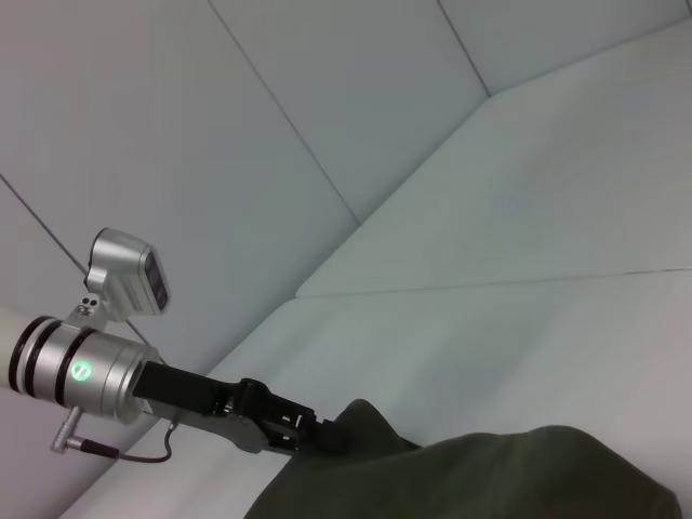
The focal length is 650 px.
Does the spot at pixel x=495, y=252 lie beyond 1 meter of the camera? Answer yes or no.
no

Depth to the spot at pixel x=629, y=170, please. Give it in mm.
About 688 millimeters from the camera.

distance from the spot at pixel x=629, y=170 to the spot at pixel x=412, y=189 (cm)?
About 44.8 centimeters, straight-line.

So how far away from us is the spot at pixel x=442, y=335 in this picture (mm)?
Depth: 625 millimeters.

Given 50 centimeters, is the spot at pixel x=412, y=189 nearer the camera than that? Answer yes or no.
no

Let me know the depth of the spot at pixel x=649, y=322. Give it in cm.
Close to 47.0 centimeters.

